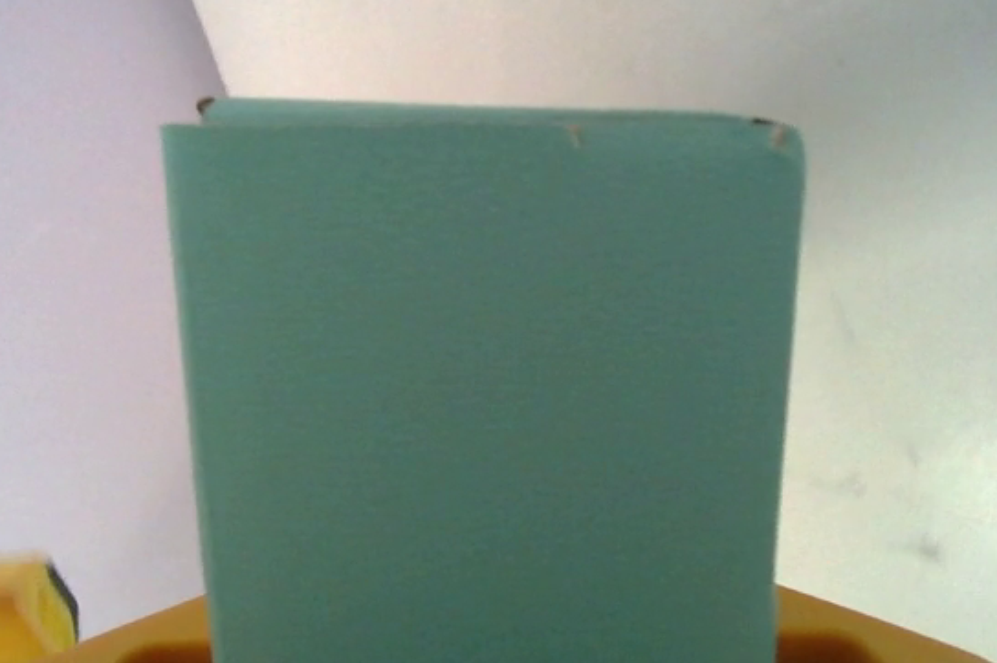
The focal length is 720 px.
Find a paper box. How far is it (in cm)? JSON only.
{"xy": [481, 440], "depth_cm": 5.3}
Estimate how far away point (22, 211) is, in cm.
60.9
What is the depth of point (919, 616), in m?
0.19
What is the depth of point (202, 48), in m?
0.64
